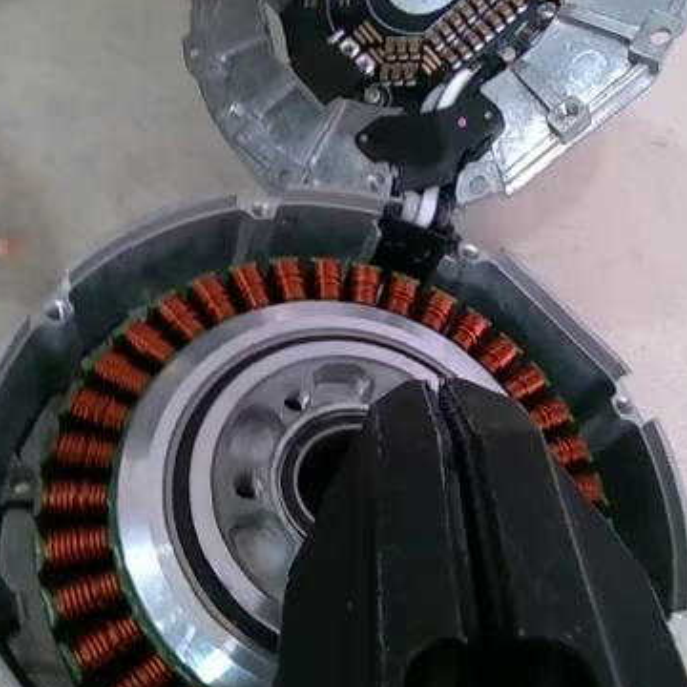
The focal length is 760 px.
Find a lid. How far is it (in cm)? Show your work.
Location: (416, 44)
Edges: (186, 56), (665, 56)
Size in the image = 665 - 186 = 479 px
Physical size ≈ 8.2 cm
Distance = focal length × physical size / size in the image = 760 × 8.2 / 479 = 13.0 cm
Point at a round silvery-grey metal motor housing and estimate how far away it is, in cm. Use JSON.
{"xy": [628, 2], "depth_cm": 11.3}
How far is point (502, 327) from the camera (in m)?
0.12
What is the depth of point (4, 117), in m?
0.14
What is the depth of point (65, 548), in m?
0.09
